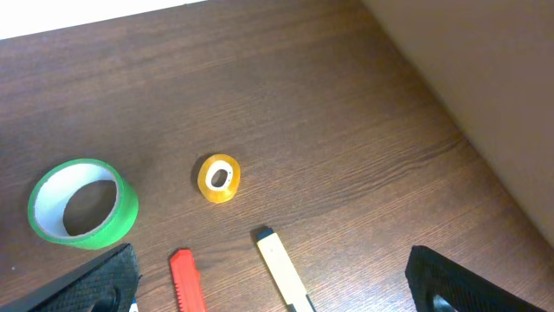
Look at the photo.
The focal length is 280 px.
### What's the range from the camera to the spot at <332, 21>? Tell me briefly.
I'd say 51.9 centimeters.

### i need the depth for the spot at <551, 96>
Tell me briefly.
About 32.9 centimeters.

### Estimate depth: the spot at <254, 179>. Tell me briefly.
Estimated at 36.9 centimeters.

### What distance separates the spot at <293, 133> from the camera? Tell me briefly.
40.7 centimeters or so.

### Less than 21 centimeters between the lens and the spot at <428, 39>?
no

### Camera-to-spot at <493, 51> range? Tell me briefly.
Close to 37.1 centimeters.

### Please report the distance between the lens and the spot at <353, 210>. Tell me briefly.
About 36.9 centimeters from the camera.

